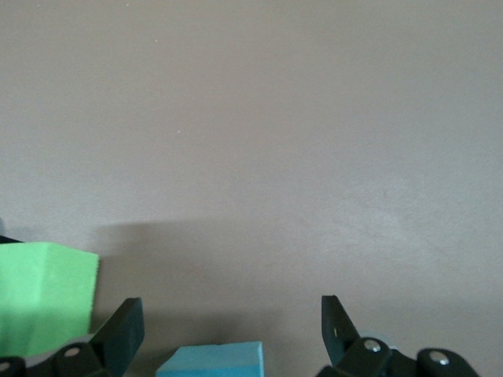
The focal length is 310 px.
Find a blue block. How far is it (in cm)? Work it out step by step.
Position in the image: (212, 359)
Edges: (168, 358), (263, 358)
Size in the image = 263 − 168 = 95 px
Real size ≈ 6.1 cm
Depth = focal length × real size ÷ size in the image = 310 × 6.1 ÷ 95 = 19.9 cm
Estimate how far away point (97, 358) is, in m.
0.10
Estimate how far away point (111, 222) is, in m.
0.26
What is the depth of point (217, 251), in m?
0.25
